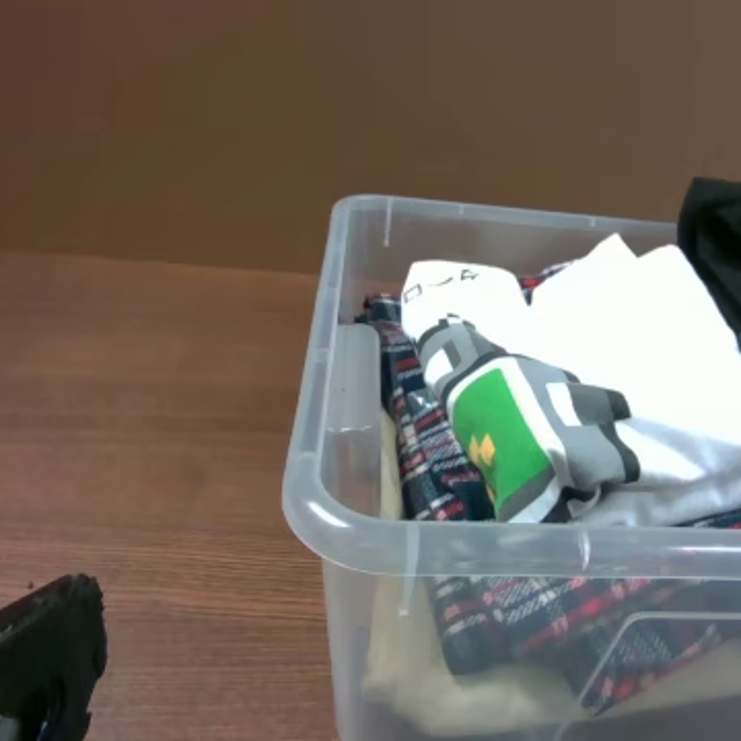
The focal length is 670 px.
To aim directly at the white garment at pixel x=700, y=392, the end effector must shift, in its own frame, down.
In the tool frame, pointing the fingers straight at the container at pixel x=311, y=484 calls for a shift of 29 millimeters to the left and 27 millimeters down.
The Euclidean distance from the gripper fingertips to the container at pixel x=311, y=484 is 79 millimeters.
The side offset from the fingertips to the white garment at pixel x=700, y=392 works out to 99 millimeters to the right.
